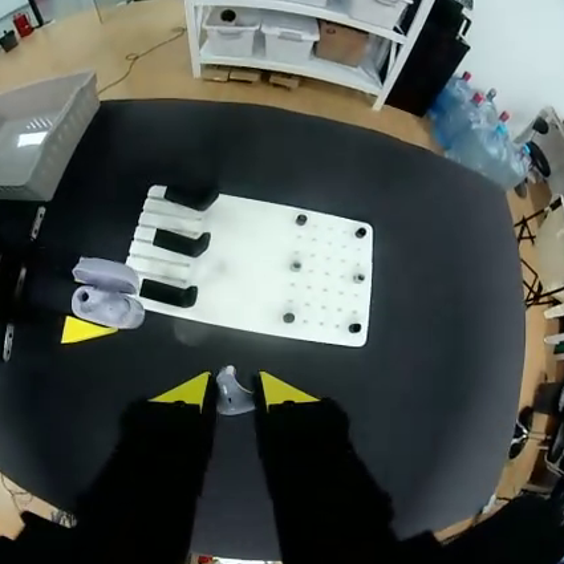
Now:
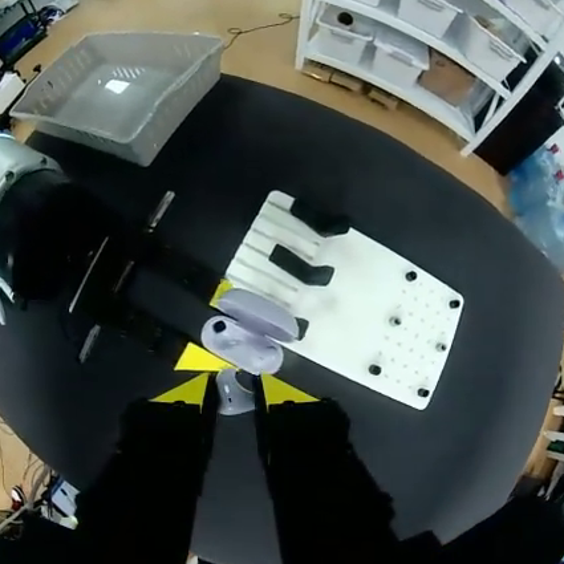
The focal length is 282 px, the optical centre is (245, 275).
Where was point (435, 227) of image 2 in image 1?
[320, 170]
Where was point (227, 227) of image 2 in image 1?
[119, 230]
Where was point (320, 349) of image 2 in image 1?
[223, 313]
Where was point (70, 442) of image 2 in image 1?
[46, 464]
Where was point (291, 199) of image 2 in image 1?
[164, 188]
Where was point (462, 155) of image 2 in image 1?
[374, 110]
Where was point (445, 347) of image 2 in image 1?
[363, 276]
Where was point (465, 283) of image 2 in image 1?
[368, 211]
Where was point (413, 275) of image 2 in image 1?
[303, 218]
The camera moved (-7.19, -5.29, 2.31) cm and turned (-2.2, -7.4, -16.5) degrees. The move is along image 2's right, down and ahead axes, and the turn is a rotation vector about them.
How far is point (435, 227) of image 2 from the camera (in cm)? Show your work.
In image 1: (320, 170)
Lens distortion: too large to triangulate
Depth by eye ≈ 31.8 cm
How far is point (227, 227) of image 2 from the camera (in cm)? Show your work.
In image 1: (119, 230)
Lens distortion: too large to triangulate
Depth by eye ≈ 32.4 cm
